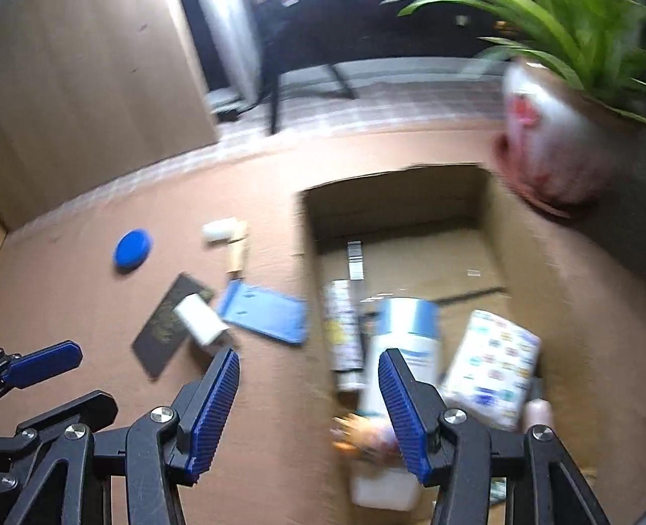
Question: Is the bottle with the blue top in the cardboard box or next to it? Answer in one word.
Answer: In

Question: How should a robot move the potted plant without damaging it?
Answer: Hold it firmly by the pot rather than the leaves, and keep it upright.

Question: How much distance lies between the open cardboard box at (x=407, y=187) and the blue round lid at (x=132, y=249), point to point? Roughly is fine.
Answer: ~289 mm

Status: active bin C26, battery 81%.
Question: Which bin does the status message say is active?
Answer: The active bin is C26.

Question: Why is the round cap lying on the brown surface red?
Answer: The round cap isn't red; it is blue.

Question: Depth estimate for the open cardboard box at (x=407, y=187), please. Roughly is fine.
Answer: It's roughly 244 mm from the lens.

